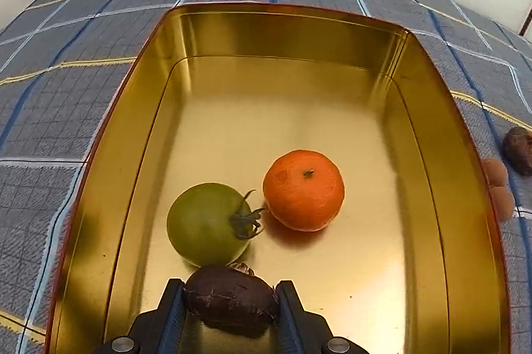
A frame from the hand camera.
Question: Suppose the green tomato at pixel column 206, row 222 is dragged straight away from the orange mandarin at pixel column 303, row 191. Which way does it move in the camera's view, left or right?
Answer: left

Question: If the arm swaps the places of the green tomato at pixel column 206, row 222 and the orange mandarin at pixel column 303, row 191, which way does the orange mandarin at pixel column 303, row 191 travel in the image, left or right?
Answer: left

